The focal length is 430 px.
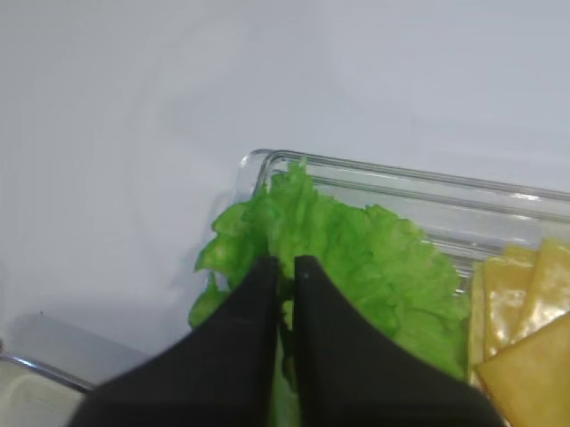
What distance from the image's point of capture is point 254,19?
11.93 inches

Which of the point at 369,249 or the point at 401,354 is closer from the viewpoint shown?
the point at 401,354

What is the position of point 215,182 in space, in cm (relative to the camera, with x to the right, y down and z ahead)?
(-4.5, -1.1, 26.9)

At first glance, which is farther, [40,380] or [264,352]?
[40,380]

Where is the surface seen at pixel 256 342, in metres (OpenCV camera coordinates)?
(-0.005, 0.024, 0.074)

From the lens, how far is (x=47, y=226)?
28.0 centimetres

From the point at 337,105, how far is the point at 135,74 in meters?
0.14

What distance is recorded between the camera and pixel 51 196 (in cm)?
28.6

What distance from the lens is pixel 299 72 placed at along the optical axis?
0.926 ft

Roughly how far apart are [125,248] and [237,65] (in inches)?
5.49

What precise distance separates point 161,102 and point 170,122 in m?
0.02

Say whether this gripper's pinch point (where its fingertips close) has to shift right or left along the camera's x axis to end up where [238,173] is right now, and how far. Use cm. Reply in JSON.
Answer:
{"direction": "left", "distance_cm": 3.0}

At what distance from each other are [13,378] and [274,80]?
23.6cm

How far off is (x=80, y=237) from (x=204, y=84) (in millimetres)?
126

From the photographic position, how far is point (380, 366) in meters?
0.06

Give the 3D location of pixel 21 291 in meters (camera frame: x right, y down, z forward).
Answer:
(-0.163, 0.056, 0.269)

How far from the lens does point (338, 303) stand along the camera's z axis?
0.09 m

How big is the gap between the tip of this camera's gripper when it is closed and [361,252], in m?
0.08

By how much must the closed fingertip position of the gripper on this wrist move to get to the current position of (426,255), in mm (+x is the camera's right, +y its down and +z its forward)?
(64, 0, 78)

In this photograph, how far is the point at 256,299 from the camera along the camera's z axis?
9.1 cm

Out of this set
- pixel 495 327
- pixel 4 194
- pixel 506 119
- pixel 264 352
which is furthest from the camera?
pixel 4 194

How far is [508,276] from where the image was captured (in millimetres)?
191

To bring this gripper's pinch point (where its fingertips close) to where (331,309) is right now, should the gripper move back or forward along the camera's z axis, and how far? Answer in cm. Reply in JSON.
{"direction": "back", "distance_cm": 3.6}

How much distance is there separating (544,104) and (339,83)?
11.7cm

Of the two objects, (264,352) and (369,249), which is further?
(369,249)

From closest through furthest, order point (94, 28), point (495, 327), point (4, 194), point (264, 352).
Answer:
point (264, 352)
point (495, 327)
point (4, 194)
point (94, 28)

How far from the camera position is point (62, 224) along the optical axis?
0.28 m
